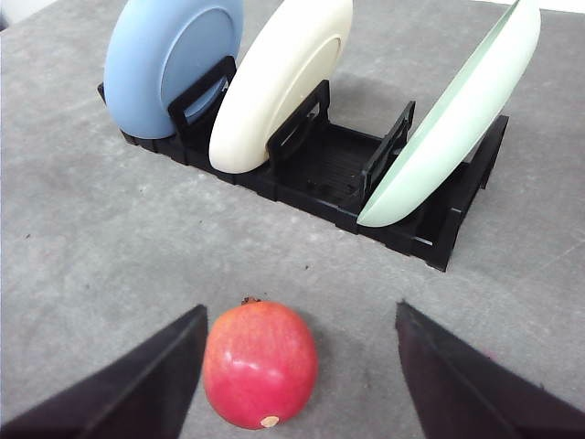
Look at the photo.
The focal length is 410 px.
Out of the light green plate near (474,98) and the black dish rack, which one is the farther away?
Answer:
black dish rack
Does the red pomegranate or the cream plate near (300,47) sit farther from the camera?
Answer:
cream plate
